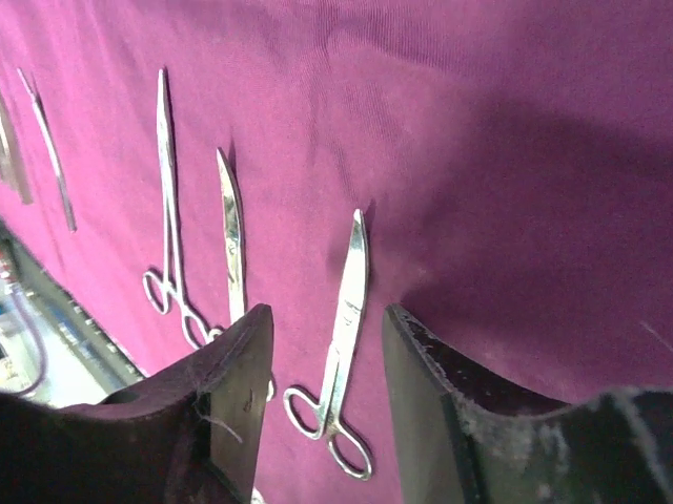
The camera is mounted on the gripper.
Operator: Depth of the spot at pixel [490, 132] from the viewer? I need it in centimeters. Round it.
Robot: 11 centimeters or so.
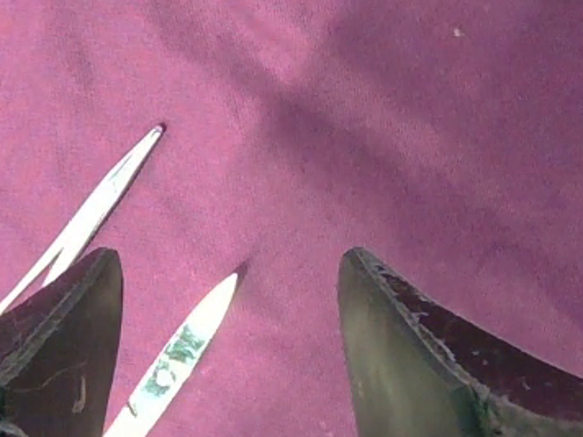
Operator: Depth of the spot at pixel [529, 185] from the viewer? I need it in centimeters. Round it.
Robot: 18 centimeters or so.
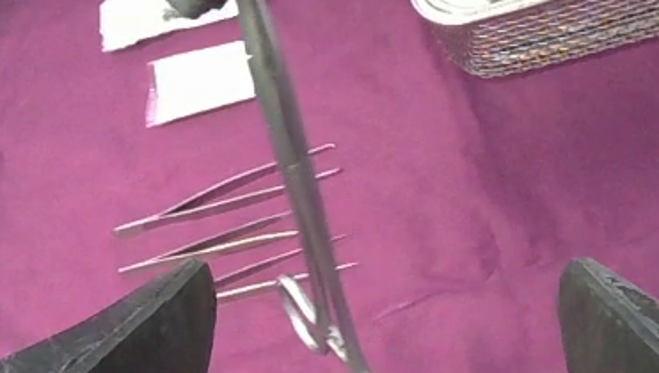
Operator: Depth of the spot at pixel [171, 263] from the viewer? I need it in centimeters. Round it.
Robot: 43 centimeters or so.
